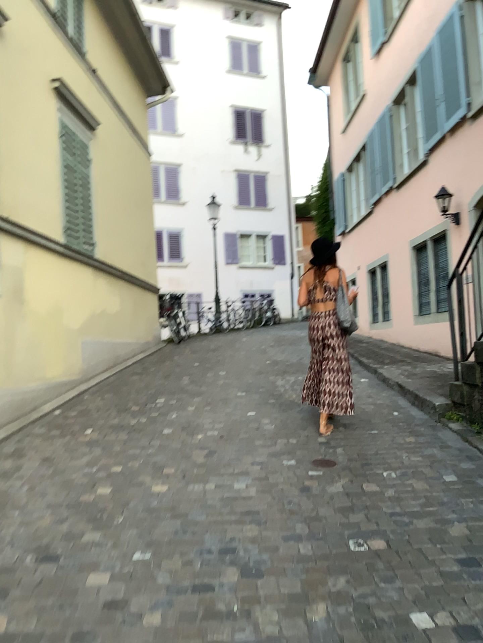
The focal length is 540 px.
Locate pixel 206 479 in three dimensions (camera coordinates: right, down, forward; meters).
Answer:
(-0.23, 1.09, 3.56)

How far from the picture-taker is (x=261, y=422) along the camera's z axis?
4.87 metres

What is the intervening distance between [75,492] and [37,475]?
1.59ft

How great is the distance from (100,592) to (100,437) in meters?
2.24

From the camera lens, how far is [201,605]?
2.23 metres

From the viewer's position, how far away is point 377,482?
3.45m

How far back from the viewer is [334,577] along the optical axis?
2.41 metres

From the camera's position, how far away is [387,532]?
2805 millimetres

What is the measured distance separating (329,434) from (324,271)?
1388 millimetres

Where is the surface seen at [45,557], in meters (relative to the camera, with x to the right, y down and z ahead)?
(-0.95, 1.18, 2.61)

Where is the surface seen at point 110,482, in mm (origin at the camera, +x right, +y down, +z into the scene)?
(-850, 1101, 3531)

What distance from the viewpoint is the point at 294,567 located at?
8.19 feet

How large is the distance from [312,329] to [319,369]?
360mm

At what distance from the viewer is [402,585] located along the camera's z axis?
7.72 feet

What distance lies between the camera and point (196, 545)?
2713 millimetres

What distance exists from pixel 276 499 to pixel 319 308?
1957mm

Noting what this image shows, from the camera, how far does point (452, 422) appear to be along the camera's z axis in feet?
15.1
